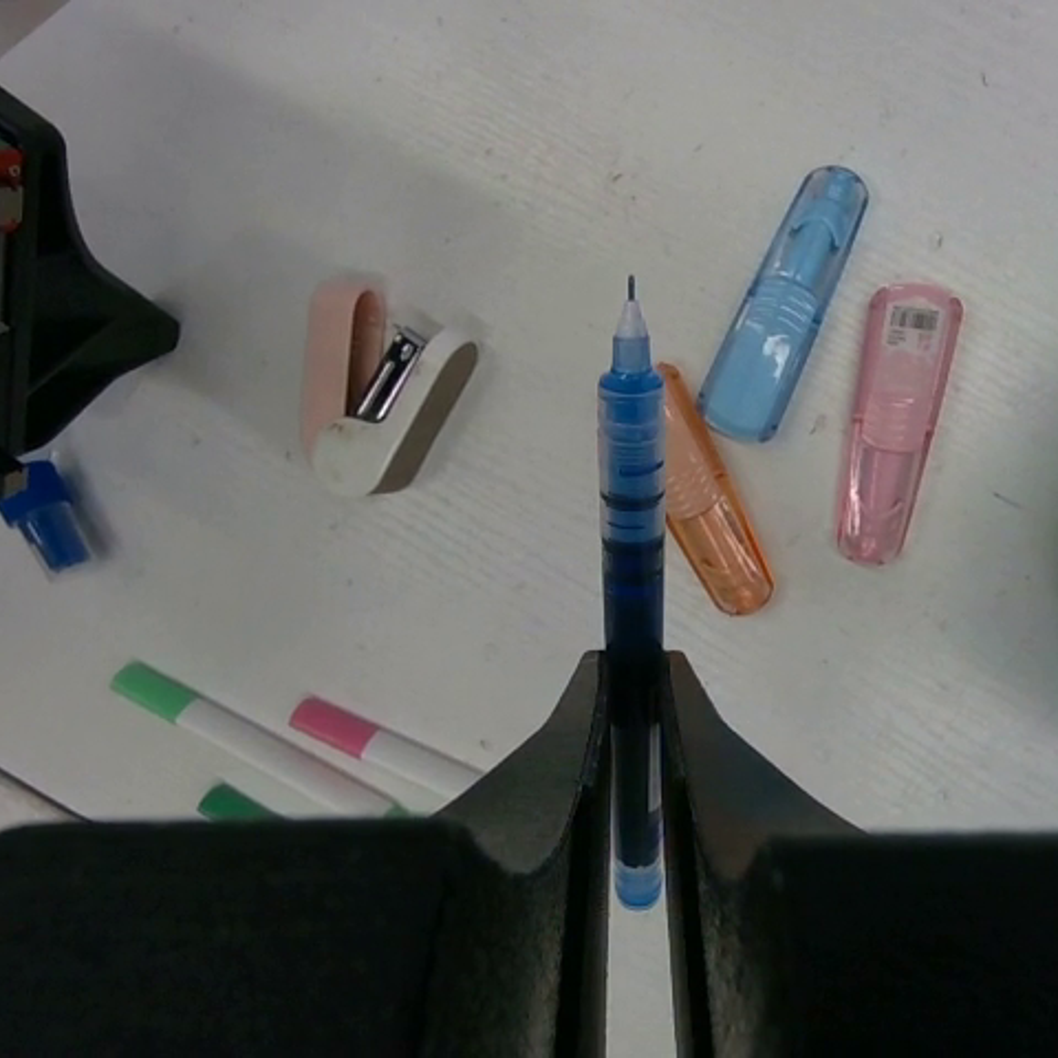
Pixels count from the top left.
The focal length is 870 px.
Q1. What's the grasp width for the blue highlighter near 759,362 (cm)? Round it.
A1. Roughly 2 centimeters

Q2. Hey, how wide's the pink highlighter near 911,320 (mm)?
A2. Roughly 24 millimeters

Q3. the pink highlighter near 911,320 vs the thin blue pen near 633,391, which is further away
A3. The pink highlighter

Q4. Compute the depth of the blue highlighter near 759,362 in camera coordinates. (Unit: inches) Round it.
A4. Roughly 10 inches

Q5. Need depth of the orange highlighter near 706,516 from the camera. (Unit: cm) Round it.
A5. Roughly 27 centimeters

